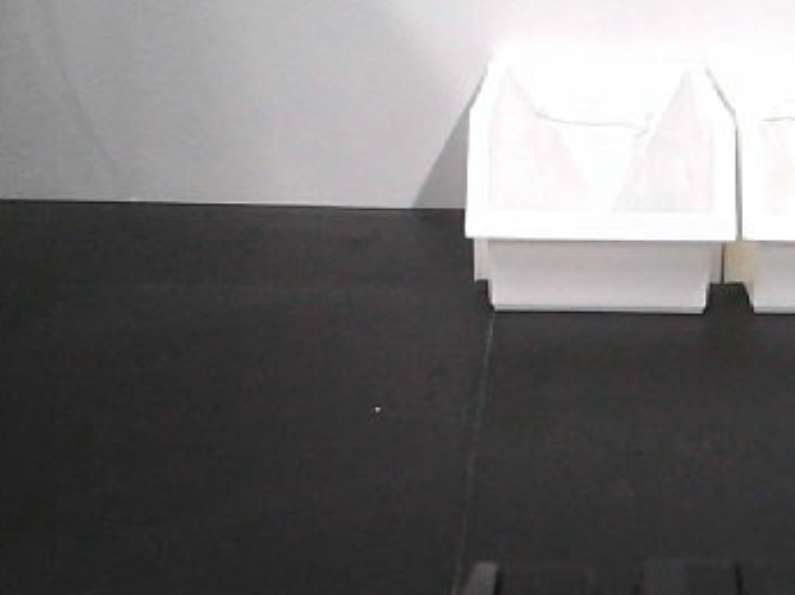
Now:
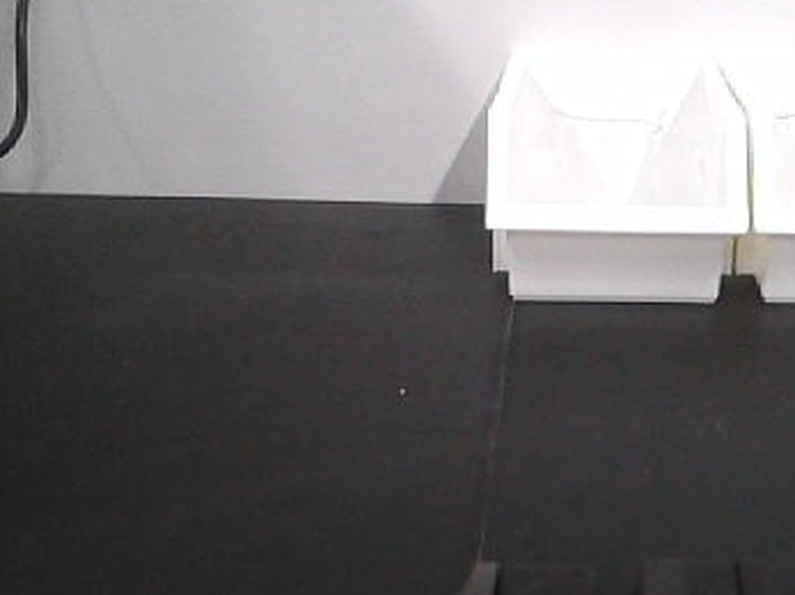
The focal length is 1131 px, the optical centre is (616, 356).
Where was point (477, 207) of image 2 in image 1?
[458, 212]
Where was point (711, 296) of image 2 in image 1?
[699, 306]
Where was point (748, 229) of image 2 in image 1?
[736, 237]
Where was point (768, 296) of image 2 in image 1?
[758, 305]
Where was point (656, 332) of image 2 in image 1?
[642, 344]
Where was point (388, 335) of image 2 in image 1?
[364, 348]
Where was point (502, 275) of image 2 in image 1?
[483, 284]
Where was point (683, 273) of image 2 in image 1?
[670, 282]
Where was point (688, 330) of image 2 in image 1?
[675, 342]
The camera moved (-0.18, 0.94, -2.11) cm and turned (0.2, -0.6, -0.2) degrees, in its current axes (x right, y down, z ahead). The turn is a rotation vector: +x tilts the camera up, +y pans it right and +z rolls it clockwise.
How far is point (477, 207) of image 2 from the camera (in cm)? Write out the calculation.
Same point in image 1: (458, 212)
Lens distortion: small
Corrected for the turn = (458, 212) rotated by (-0.2, 0.6, 0.2) degrees = (471, 216)
Parallax in y = 216 - 207 = 9 px, too small to triangulate
Depth by eye ≈ 87.4 cm
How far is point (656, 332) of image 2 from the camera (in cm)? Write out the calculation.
Same point in image 1: (642, 344)
Lens distortion: small
Corrected for the turn = (642, 344) rotated by (-0.2, 0.6, 0.2) degrees = (654, 348)
Parallax in y = 348 - 332 = 16 px
Pixels from centre = 348 - 356 = -8 px
Depth = (focal length * move down - pixels from centre * move ahead) / parallax = (1131 * 0.94 - (-8) * (-2.11)) / 16 = (1063.14 - 16.88) / 16 = 1046.26 / 16 = 65.4 cm
